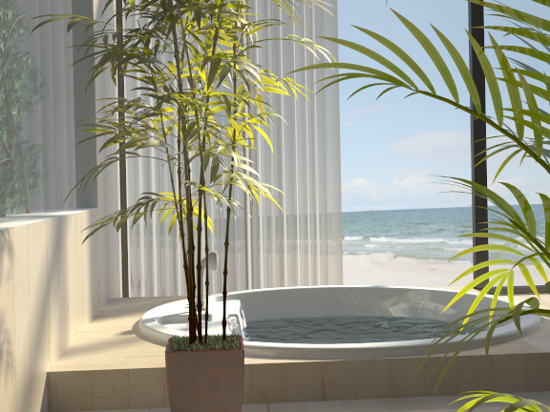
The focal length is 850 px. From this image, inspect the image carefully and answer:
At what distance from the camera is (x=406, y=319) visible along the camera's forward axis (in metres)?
4.05

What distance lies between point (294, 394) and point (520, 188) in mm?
13137

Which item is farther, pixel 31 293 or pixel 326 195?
pixel 326 195

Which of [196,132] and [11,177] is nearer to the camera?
[196,132]

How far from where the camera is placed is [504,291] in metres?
4.93

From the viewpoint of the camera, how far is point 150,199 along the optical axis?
220 cm

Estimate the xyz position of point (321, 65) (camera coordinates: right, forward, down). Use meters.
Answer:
(0.07, 1.25, -0.21)

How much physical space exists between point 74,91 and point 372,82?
12063mm

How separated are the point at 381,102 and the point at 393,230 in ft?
7.61

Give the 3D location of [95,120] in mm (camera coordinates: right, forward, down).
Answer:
(-806, 3787, -383)

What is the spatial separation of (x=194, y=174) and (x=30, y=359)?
95.5 inches

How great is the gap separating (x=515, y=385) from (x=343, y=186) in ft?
41.2

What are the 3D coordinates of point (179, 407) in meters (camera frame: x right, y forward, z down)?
(-0.24, 2.16, 0.51)

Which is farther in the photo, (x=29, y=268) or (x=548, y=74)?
(x=548, y=74)

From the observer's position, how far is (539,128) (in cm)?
114

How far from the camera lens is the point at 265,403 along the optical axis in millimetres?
2642

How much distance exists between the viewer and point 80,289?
3.27 m

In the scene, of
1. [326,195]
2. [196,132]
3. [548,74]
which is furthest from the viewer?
[548,74]

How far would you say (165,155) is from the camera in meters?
4.68

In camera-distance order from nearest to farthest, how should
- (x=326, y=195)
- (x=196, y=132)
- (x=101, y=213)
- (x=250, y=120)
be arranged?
1. (x=196, y=132)
2. (x=250, y=120)
3. (x=101, y=213)
4. (x=326, y=195)

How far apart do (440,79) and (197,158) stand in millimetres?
11181

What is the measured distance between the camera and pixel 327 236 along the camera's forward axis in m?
4.71

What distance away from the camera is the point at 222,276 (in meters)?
4.68
